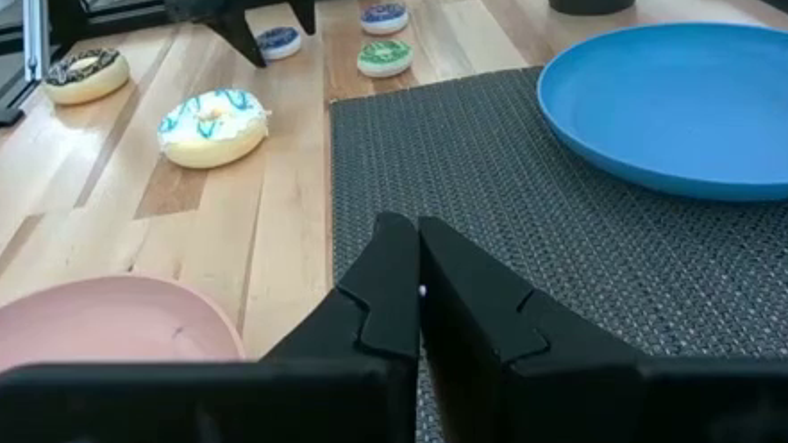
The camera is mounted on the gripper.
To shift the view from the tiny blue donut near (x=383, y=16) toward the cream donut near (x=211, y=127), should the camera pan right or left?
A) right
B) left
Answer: B) left
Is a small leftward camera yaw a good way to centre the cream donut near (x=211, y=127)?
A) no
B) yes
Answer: B) yes
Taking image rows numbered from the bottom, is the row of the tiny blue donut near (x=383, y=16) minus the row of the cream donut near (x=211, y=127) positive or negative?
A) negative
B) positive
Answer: B) positive
